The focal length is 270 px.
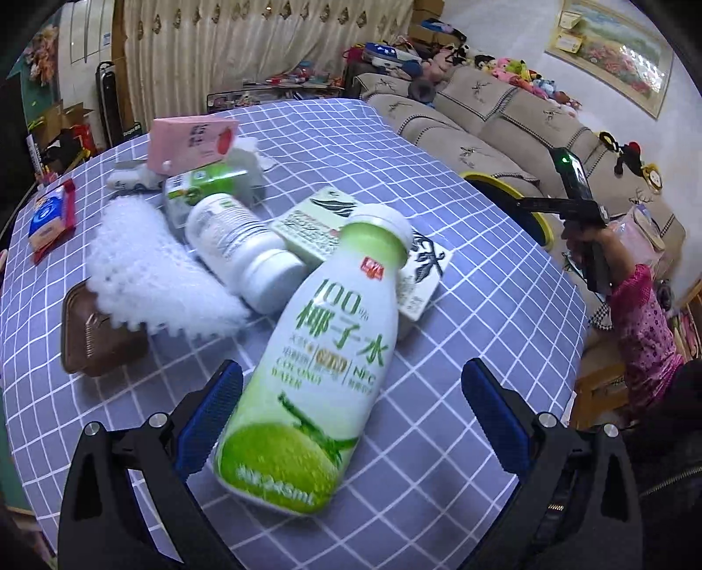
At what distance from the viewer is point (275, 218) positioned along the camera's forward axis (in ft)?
0.727

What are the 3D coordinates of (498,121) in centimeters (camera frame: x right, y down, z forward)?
(103.5, -116.3, 139.0)

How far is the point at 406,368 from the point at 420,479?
0.070 metres

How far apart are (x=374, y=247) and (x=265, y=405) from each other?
0.085 m

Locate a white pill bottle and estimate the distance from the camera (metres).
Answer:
(237, 250), 0.141 metres

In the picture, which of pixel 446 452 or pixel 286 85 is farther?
pixel 286 85

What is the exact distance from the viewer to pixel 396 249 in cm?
13.7

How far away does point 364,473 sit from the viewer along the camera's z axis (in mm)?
119

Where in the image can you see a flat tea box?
[334, 228]

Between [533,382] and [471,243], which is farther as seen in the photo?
[471,243]

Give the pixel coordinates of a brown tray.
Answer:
(97, 338)

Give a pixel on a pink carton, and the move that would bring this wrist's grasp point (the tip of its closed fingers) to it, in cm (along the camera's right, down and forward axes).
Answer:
(189, 140), offset (-13.5, -16.1, 4.3)

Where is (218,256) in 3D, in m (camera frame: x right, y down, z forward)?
(-0.076, -0.019, 0.144)

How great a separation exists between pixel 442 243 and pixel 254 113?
340mm

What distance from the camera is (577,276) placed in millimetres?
751

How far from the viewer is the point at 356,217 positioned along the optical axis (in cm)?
13.8

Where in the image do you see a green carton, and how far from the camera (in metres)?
[206, 184], 0.167 metres

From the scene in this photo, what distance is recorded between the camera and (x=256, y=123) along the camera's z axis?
32.8cm

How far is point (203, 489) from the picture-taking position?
96 mm

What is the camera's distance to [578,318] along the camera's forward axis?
228mm

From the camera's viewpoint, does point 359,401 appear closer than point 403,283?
Yes

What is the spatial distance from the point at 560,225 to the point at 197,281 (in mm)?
1250

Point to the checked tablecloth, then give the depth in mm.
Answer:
[461,219], 279 mm
